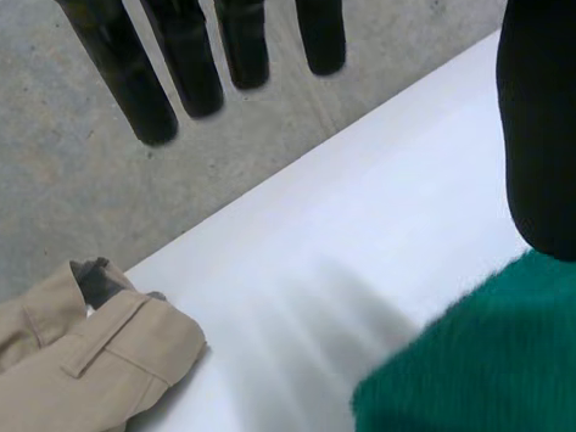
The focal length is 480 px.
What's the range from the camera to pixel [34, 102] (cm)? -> Roughly 51.2 cm from the viewpoint.
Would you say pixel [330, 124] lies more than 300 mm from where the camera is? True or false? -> True.
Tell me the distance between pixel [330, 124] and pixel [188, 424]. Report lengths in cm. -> About 43.6 cm.
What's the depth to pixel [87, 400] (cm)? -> About 24.9 cm.
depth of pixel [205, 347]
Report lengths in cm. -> Approximately 31.6 cm.
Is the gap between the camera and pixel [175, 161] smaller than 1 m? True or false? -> True.
